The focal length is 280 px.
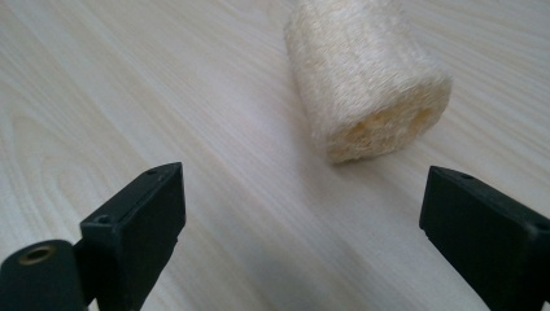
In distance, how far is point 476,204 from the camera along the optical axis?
7.0cm

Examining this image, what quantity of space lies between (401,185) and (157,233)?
123mm

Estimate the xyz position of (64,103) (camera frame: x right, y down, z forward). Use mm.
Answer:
(-128, -32, 170)

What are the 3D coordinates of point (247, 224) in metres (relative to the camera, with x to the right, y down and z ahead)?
(-0.013, 0.034, 0.137)

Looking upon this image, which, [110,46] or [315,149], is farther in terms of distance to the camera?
[110,46]

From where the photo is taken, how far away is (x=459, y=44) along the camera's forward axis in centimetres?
20.4

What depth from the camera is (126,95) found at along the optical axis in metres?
0.173

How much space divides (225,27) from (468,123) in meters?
0.174

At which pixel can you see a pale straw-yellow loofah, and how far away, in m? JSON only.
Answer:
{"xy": [366, 80], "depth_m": 0.108}

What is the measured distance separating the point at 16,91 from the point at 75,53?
0.137ft

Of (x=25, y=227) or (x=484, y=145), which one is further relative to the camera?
(x=484, y=145)

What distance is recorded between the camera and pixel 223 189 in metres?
0.145

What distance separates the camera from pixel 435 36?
207mm

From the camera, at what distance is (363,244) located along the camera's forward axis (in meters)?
0.134

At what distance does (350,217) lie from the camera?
0.140 metres

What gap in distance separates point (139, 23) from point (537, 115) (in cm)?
27.3

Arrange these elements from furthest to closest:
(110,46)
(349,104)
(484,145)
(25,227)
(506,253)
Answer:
(110,46) > (484,145) > (25,227) > (349,104) > (506,253)

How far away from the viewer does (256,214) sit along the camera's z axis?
0.139 meters
